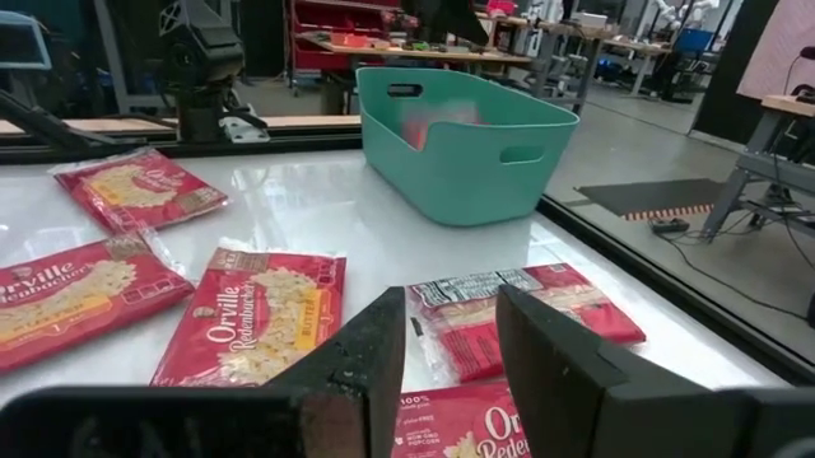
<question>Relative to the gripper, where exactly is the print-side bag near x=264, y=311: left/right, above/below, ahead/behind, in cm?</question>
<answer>11.1 cm left, then 9.6 cm down, then 15.1 cm forward</answer>
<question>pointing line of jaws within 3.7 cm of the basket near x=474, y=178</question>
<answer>nope</answer>
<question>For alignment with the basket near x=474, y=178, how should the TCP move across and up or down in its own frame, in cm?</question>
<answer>5.4 cm right, then 4.1 cm down</answer>
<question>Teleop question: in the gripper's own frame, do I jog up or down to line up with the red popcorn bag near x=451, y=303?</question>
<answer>down</answer>
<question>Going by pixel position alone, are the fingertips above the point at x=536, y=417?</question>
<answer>yep</answer>
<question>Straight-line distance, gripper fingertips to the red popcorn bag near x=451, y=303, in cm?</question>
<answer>21.2 cm</answer>
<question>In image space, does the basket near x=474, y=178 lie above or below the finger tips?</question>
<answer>above</answer>
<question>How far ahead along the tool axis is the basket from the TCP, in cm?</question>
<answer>31.1 cm</answer>
